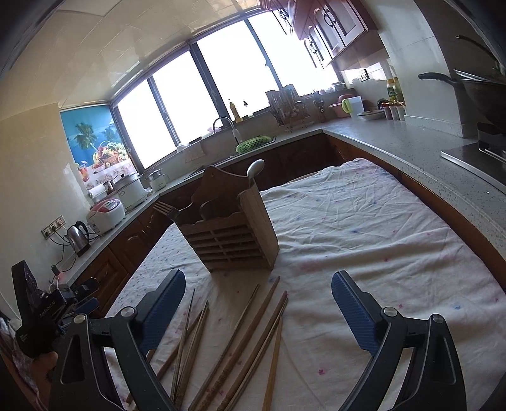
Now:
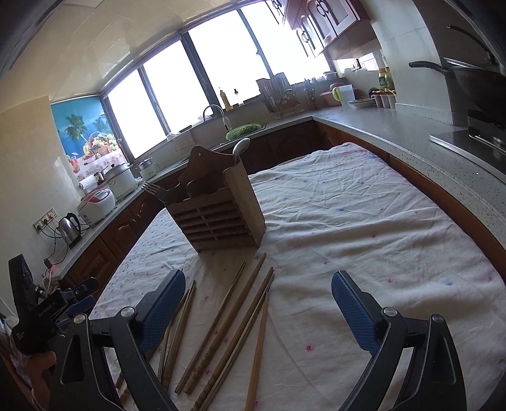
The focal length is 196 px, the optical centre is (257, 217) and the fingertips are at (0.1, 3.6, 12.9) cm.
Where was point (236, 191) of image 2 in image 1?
[250, 215]
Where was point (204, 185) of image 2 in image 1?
[218, 208]
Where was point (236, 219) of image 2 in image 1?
[250, 243]
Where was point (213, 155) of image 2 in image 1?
[226, 177]
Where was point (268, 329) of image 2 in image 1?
[282, 353]
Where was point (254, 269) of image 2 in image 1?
[268, 292]
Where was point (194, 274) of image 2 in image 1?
[207, 294]
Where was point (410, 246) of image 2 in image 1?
[421, 270]
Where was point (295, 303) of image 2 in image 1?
[309, 328]
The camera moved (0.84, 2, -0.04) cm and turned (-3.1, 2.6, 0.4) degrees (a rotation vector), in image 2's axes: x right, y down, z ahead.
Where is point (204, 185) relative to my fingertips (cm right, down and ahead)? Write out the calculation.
In image 1: (218, 208)
Lens distortion: too large to triangulate
Depth ~ 32.0 cm
Right of the camera ~ -8.9 cm
Down from the camera ~ -5.4 cm
From the fingertips = (right, down, depth) - fingertips = (-8.9, -5.4, 32.0) - (0.1, 3.6, 12.9) = (-9.0, -9.0, 19.1) cm
Would closing now pinch that exact spot? no
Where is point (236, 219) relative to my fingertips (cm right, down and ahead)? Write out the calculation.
In image 1: (250, 243)
Lens distortion: small
Corrected for the turn = (250, 243) rotated by (3.1, -2.6, -0.4) degrees = (241, 232)
Shift in y = 232 - 219 = 13 px
Pixels from centre = 232 - 217 = 15 px
Depth = (focal length * move down - pixels from centre * move ahead) / shift = (196 * 2 - 15 * (-0.04)) / 13 = (392 - (-0.6)) / 13 = 392.6 / 13 = 30.2 cm
Right of the camera = (x - centre x) * depth / focal length = (236 - 257) * 30.2 / 196 = -3.2 cm
Down from the camera = (y - centre y) * depth / focal length = (219 - 217) * 30.2 / 196 = 0.3 cm
From the fingertips = (right, down, depth) - fingertips = (-3.2, 0.3, 30.2) - (0.1, 3.6, 12.9) = (-3.3, -3.3, 17.3) cm
Would closing now pinch that exact spot? no
